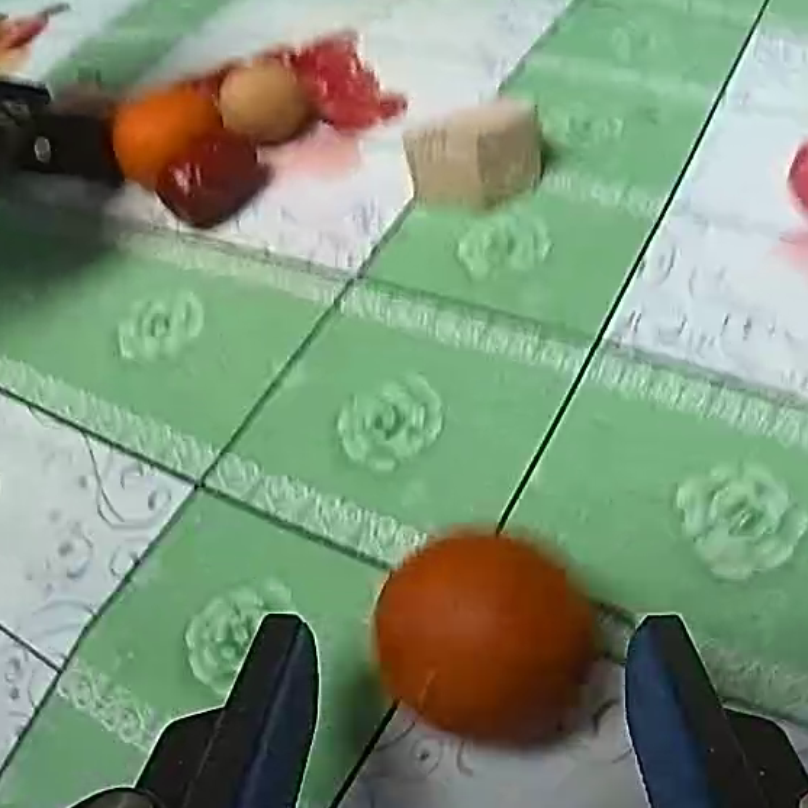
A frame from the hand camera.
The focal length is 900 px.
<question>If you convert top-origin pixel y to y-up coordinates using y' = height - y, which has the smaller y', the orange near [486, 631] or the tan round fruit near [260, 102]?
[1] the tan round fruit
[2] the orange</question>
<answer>[2] the orange</answer>
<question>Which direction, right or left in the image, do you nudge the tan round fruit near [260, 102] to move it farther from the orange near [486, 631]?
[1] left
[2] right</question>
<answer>[1] left</answer>
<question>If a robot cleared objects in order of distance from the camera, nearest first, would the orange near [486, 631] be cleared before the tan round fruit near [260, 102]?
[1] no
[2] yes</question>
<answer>[2] yes</answer>
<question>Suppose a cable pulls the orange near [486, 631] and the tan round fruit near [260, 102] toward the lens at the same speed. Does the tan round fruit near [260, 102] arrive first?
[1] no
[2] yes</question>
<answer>[1] no</answer>
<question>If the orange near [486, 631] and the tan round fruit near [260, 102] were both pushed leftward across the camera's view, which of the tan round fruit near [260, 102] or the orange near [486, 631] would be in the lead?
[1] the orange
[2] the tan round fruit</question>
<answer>[2] the tan round fruit</answer>
